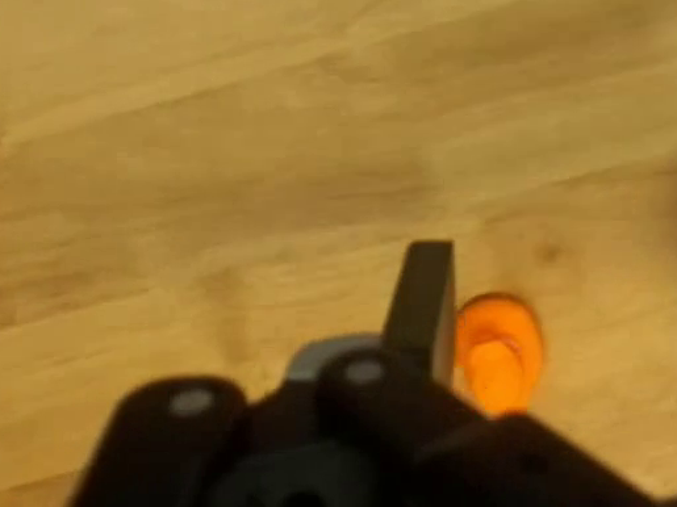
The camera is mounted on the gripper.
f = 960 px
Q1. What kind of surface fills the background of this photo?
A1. A light wood-grain surface

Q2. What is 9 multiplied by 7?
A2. 63

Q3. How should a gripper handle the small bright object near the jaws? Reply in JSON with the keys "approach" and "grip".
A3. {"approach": "move in slowly from above with the jaws open on either side of it", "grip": "close gently and stop once it is held firmly"}

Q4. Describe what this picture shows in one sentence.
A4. A blurry view past a dark gripper shows a small, rounded, bright orange object on a pale wooden surface.

Q5. Find the depth of the point located at (497, 344). Answer in a sentence.
A5. The distance from the camera to the point located at (497, 344) comes out to 37.4 cm.

